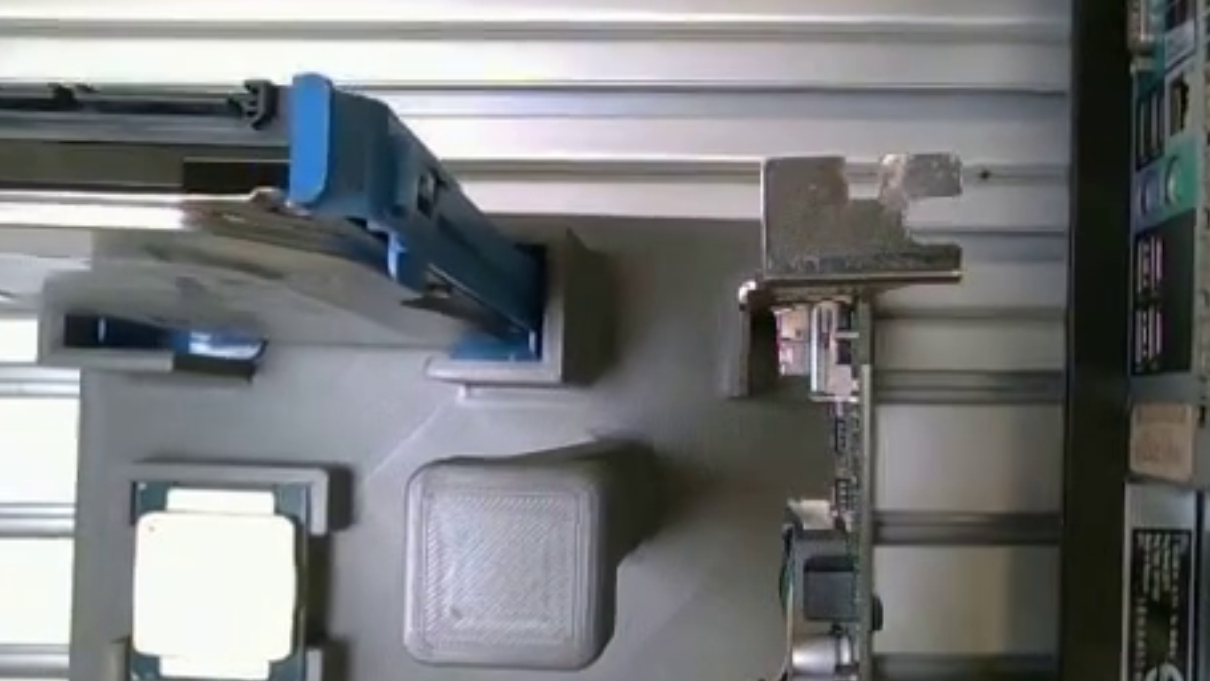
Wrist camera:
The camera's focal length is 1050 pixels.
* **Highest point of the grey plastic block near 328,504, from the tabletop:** 1.7 centimeters
